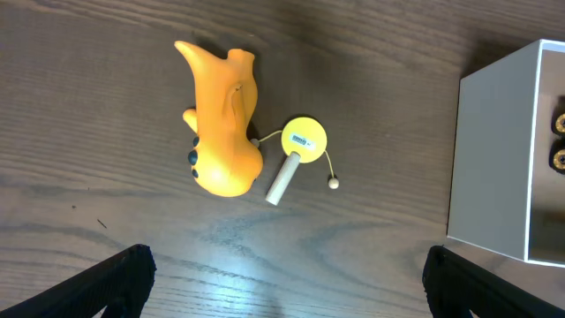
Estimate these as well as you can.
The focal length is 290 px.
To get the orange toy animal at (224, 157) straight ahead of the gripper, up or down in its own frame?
You'd move down.
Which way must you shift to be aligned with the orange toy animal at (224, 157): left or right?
The orange toy animal at (224, 157)? left.
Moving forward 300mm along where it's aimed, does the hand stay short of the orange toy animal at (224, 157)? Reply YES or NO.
NO
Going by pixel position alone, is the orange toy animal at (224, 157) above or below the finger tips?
The orange toy animal at (224, 157) appears above the finger tips in the photo.
